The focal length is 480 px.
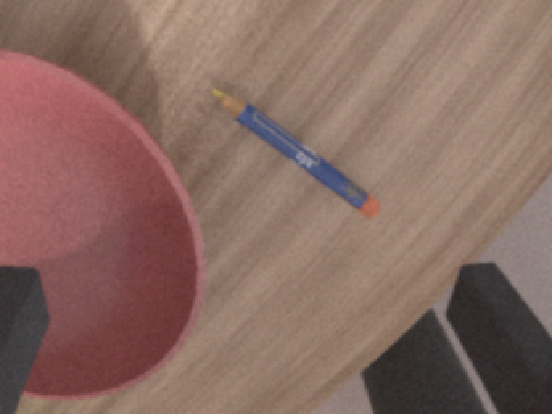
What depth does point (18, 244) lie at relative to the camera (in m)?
0.20

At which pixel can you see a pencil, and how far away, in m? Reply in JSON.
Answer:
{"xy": [300, 155], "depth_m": 0.191}

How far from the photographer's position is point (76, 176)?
189 millimetres

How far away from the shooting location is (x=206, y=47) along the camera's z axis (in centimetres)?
17.5

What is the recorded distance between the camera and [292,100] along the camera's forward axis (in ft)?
0.62

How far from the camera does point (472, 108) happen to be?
0.20 m

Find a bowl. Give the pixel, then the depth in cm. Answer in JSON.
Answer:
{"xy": [24, 198], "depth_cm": 19.2}

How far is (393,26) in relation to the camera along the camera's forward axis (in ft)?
0.58
